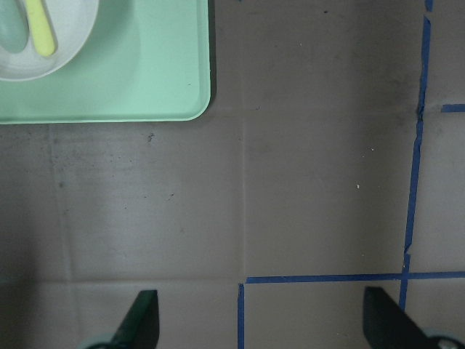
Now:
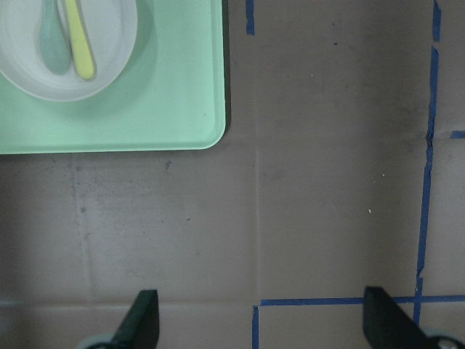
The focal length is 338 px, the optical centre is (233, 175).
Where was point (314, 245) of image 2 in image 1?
[301, 221]
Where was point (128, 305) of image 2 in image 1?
[110, 283]
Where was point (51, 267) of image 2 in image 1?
[28, 245]
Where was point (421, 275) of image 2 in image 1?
[408, 252]
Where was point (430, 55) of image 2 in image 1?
[422, 25]
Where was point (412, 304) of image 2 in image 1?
[399, 281]
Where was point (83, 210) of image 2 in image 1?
[61, 185]
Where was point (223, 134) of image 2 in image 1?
[208, 106]
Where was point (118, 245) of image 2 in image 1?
[99, 221]
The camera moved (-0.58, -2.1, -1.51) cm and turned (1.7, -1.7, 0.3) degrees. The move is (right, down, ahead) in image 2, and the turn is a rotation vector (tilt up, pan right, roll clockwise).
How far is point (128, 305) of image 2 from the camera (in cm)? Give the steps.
Same point in image 1: (110, 283)
Lens distortion: small
Without the rotation = (110, 283) rotated by (-1.7, 1.7, -0.3) degrees = (121, 294)
Disparity in y = 294 - 305 = -11 px
Pixels from centre = 294 - 175 = 119 px
Depth = (focal length * move down - pixels from centre * move ahead) / disparity = (338 * (-2.1) - 119 * (-1.51)) / (-11) = (-709.8 - (-179.69)) / (-11) = -530.11 / (-11) = 48.2 cm
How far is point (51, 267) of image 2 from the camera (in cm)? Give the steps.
Same point in image 1: (28, 245)
Lens distortion: small
Without the rotation = (28, 245) rotated by (-1.7, 1.7, -0.3) degrees = (41, 255)
Disparity in y = 255 - 267 = -12 px
Pixels from centre = 255 - 175 = 80 px
Depth = (focal length * move down - pixels from centre * move ahead) / disparity = (338 * (-2.1) - 80 * (-1.51)) / (-12) = (-709.8 - (-120.8)) / (-12) = -589 / (-12) = 49.1 cm
